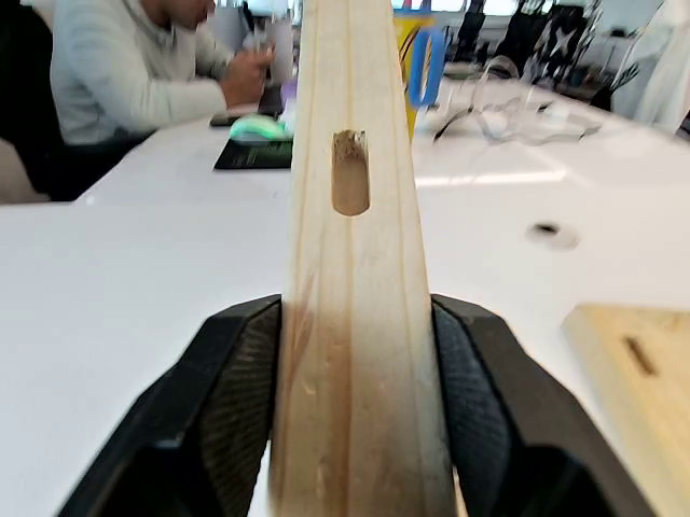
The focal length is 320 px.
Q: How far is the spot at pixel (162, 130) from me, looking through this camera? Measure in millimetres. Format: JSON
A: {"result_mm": 723}
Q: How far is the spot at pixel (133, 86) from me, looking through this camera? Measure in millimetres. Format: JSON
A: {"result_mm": 703}
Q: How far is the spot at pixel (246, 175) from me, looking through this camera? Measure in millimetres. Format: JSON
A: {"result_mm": 545}
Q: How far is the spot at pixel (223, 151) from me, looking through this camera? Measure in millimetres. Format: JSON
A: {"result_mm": 629}
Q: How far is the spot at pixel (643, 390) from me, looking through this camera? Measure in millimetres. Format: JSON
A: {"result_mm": 201}
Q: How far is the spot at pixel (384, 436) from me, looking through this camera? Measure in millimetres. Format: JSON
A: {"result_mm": 74}
